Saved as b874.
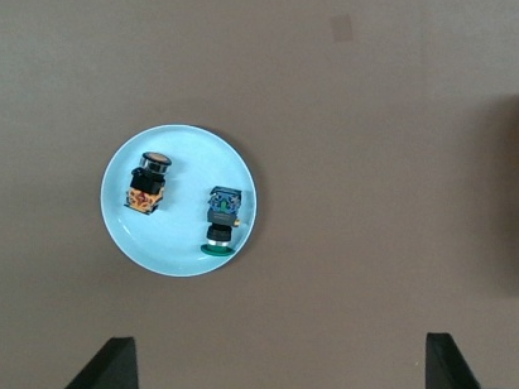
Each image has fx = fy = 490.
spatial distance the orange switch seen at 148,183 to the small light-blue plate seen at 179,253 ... 10.0 cm
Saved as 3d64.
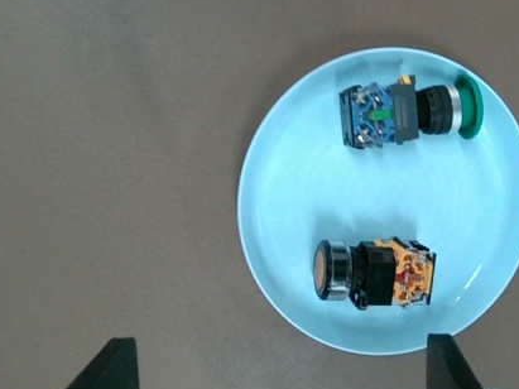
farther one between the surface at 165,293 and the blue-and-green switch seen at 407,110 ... the surface at 165,293
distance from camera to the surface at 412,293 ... 28.4 cm
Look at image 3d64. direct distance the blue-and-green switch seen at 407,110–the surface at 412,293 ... 10.7 cm
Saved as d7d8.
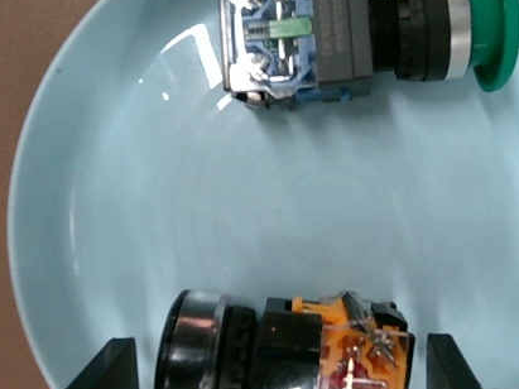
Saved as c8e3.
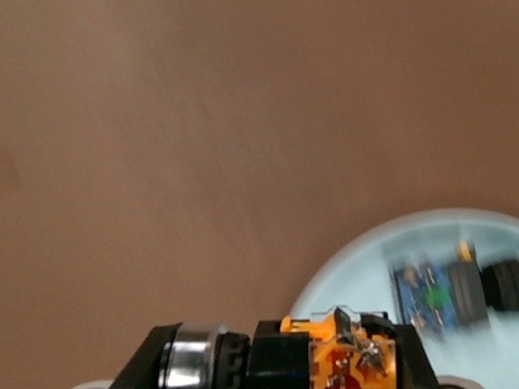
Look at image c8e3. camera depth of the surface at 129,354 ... 26.2 cm
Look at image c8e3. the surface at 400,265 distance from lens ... 24.4 cm
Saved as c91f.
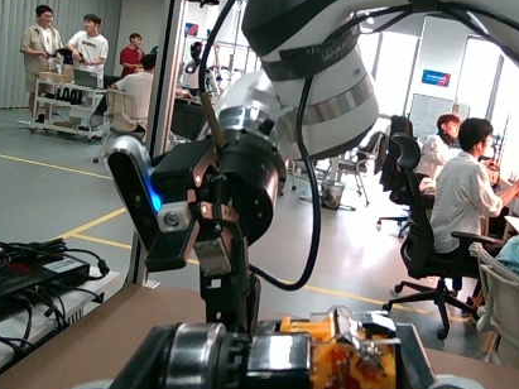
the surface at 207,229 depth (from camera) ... 38.3 cm
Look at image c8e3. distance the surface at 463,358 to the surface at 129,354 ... 16.8 cm
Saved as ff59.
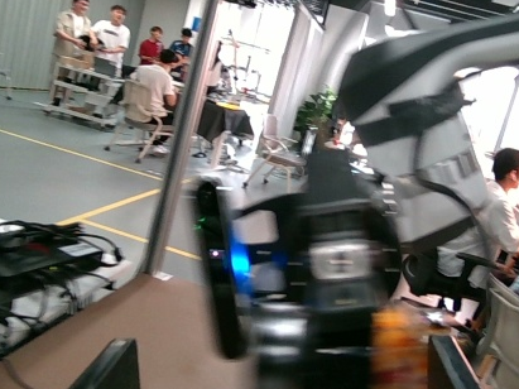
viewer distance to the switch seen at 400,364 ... 21.8 cm
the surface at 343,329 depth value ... 22.6 cm
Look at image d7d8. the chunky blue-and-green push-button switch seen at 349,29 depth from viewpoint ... 12.3 cm
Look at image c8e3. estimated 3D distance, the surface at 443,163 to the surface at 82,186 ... 20.0 cm
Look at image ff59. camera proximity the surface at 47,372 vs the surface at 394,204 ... the surface at 394,204
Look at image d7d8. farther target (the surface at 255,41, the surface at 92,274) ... the surface at 92,274
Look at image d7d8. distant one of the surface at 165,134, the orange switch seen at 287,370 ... the surface at 165,134
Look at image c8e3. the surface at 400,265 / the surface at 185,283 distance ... 11.2 cm
